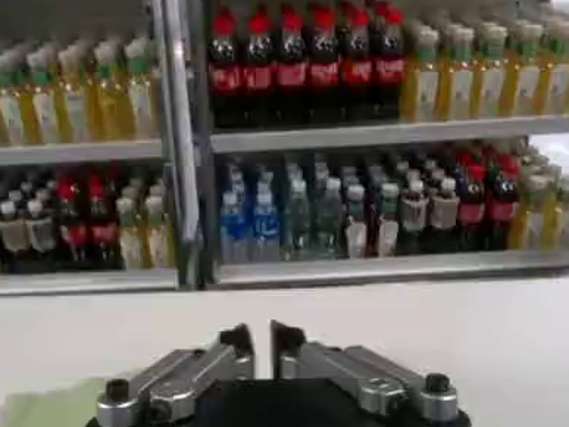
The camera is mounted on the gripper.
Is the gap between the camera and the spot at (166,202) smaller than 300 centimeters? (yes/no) yes
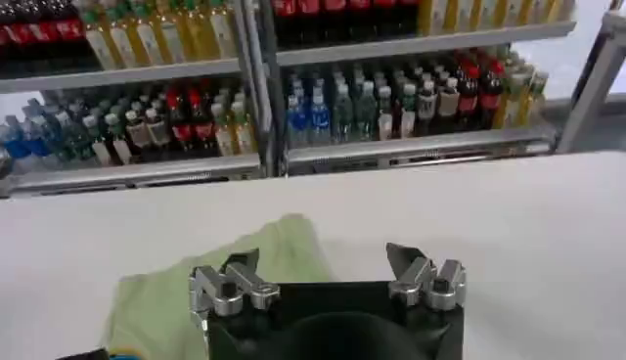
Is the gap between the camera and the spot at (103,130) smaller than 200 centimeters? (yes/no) yes
